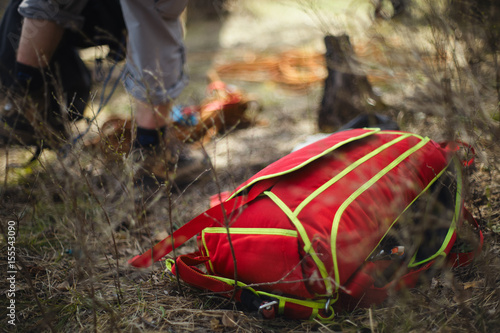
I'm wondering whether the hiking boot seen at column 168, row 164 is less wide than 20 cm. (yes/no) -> yes
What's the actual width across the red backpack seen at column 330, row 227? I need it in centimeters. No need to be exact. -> approximately 29 cm
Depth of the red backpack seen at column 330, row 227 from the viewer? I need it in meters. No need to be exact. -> approximately 0.93 m
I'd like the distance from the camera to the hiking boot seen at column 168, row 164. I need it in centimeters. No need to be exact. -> approximately 146 cm
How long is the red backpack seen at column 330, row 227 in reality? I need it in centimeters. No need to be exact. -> approximately 58 cm
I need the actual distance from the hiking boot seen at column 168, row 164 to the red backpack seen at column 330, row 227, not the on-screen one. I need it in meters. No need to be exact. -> approximately 0.64 m
